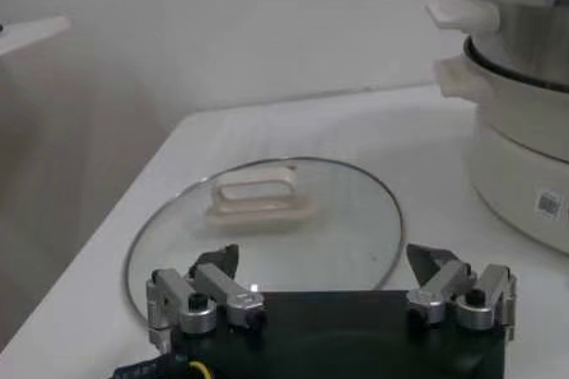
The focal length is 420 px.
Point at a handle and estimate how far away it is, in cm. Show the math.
Pixel: (463, 13)
Opposite edges: (429, 12), (498, 12)
Size in pixels = 498 - 429 = 69 px
True size ~ 5.5 cm
Depth = focal length * true size / size in pixels = 420 * 5.5 / 69 = 33.5 cm
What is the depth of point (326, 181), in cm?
50.0
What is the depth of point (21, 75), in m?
0.772
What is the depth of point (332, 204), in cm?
46.1
